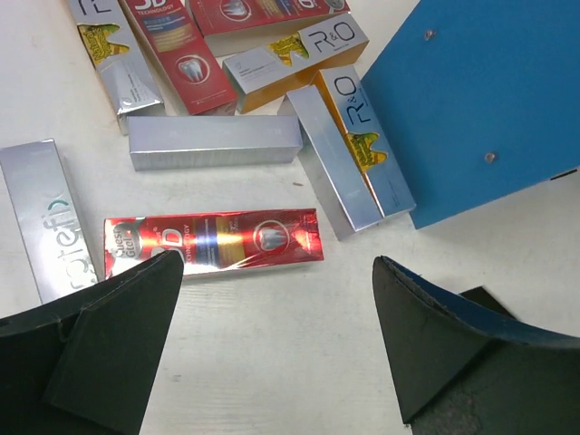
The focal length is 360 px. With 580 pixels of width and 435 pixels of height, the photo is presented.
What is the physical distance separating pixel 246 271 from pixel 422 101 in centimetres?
25.1

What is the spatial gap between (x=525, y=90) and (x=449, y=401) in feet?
0.909

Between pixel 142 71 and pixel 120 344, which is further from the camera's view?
pixel 142 71

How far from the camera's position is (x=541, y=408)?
0.183ft

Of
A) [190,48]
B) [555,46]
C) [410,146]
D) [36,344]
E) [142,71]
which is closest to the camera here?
[36,344]

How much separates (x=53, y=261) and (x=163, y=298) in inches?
8.23

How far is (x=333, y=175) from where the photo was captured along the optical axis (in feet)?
1.216

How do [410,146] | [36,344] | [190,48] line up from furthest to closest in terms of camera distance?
[410,146] > [190,48] > [36,344]

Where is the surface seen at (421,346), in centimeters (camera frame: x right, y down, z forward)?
(3.6, 3.4, 9.7)

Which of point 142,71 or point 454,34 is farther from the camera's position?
point 142,71

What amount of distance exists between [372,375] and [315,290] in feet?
0.349

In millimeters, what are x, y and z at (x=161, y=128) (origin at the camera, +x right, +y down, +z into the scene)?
(-118, -87, 332)

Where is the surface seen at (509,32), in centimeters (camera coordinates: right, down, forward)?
(16.8, -14.4, 26.7)

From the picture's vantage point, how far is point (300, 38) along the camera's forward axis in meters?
0.411

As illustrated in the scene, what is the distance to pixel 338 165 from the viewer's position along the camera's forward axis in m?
0.376

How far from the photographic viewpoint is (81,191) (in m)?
0.339

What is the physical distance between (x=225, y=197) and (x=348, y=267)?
0.155 meters

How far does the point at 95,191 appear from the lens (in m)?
0.342

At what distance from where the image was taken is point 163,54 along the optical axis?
1.170 ft

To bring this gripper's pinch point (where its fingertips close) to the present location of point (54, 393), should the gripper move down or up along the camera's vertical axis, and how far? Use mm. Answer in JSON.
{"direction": "down", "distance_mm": 17}

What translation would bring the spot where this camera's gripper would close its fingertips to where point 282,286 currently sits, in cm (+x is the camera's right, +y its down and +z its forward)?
(-0.1, 5.0, 22.0)

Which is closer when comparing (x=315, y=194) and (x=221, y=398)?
(x=221, y=398)

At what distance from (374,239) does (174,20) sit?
0.323 m

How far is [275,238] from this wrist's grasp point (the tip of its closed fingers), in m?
0.191

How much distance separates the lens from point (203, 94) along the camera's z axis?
1.172 feet

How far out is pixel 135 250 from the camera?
30.3 centimetres

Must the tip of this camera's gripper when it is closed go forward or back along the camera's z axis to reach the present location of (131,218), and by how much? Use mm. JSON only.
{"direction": "forward", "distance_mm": 159}
